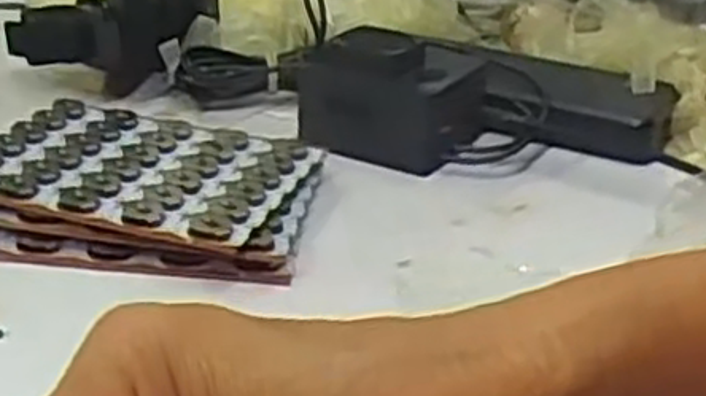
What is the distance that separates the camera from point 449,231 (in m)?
0.48

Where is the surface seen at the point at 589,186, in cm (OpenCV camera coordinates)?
(11.5, -0.6, 53.8)

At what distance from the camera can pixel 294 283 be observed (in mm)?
430

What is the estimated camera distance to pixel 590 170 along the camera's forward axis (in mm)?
554

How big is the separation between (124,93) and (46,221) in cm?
17.8

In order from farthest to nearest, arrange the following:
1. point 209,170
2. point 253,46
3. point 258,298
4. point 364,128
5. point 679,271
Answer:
point 253,46 > point 364,128 > point 209,170 > point 258,298 > point 679,271

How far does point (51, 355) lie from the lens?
0.38m

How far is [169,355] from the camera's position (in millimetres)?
220

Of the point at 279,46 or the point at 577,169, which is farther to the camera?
the point at 279,46

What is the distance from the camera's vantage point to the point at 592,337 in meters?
0.24

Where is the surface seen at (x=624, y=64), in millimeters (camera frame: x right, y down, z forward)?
(151, -75, 614)

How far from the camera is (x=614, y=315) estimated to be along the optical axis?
0.813ft

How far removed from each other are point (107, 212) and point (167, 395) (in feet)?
0.77

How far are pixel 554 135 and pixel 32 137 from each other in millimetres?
259

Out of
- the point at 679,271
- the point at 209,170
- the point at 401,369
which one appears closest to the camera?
the point at 401,369

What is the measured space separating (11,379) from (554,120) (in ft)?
1.05

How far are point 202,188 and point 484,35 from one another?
0.35m

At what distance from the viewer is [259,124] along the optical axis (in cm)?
59.8

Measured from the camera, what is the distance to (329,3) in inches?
24.32

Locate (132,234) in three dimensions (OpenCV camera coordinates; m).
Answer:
(-0.089, 0.015, 0.431)

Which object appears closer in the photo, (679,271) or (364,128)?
(679,271)

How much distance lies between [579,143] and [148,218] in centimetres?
23.8

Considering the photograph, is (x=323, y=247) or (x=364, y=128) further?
(x=364, y=128)
